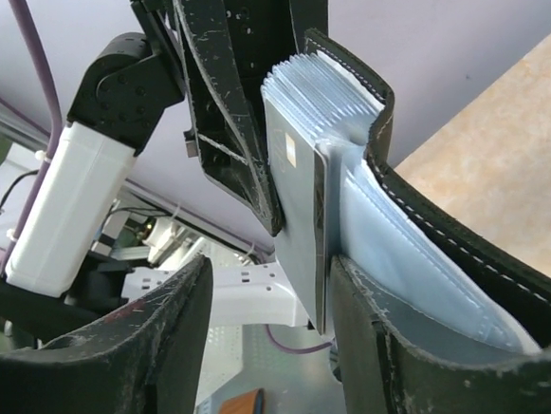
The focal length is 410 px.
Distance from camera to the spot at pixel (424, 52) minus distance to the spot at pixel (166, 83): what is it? Approx. 31.3 centimetres
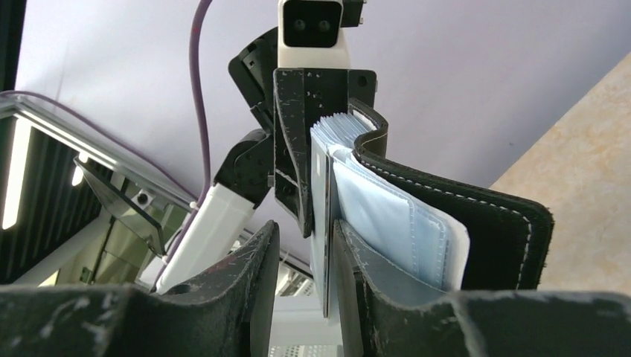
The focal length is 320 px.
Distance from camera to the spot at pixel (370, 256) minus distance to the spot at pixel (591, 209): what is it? Approx. -30.1 centimetres
